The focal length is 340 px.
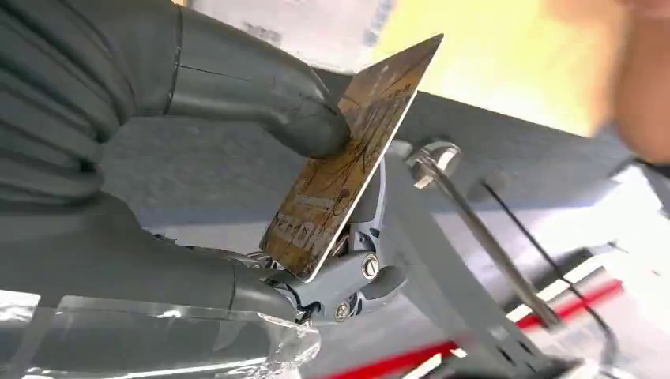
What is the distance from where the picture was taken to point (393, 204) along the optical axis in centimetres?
129.5

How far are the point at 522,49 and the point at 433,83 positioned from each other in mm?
100

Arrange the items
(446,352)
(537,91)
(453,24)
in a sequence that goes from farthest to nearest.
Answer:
(446,352)
(537,91)
(453,24)

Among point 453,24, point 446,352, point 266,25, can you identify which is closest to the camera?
point 266,25

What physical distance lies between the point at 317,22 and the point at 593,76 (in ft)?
1.28

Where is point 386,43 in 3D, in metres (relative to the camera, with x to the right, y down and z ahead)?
(0.042, -0.121, 0.278)

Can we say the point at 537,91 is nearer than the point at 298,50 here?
No

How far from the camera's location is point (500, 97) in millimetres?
381

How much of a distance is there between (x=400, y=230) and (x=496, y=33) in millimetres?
955

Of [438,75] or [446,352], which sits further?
[446,352]

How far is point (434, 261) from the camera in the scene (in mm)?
1162

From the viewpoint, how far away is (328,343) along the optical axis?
316.3cm

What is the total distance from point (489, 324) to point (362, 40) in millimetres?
1042

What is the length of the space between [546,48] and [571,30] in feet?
0.10

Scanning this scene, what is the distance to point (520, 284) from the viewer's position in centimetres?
131.3

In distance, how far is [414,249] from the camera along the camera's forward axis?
1.17 m

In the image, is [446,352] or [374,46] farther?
[446,352]

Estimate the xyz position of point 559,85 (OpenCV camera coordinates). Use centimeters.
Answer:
(27.0, -12.8, 40.7)

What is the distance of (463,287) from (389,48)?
3.320 feet

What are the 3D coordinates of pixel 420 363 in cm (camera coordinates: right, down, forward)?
(23.7, 47.9, 94.6)

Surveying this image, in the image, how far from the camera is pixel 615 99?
1.546ft

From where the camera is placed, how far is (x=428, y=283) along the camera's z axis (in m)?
1.12

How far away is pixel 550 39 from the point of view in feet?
1.12
